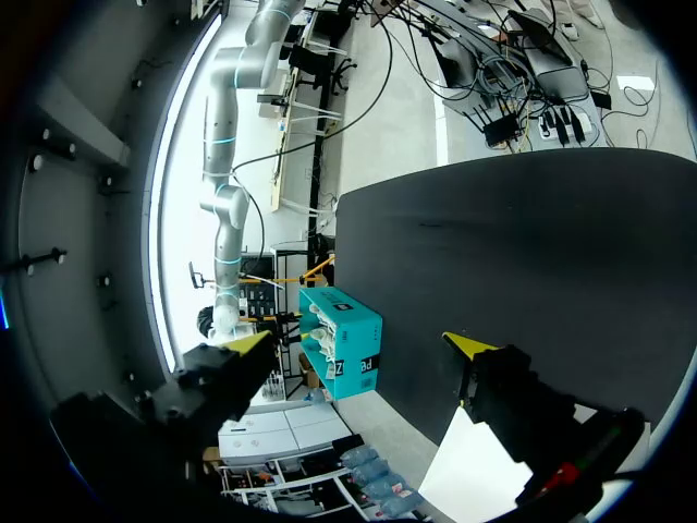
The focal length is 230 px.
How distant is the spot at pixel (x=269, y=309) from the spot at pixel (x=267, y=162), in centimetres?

213.5 centimetres.

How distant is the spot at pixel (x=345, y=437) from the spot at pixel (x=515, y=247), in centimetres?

316.7 centimetres.

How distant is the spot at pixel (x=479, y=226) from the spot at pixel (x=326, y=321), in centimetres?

63.8 centimetres.

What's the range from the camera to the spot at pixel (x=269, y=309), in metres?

2.886 metres.

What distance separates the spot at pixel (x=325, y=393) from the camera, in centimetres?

299.9 centimetres.

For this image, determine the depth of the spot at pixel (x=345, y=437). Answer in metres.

2.305 metres.

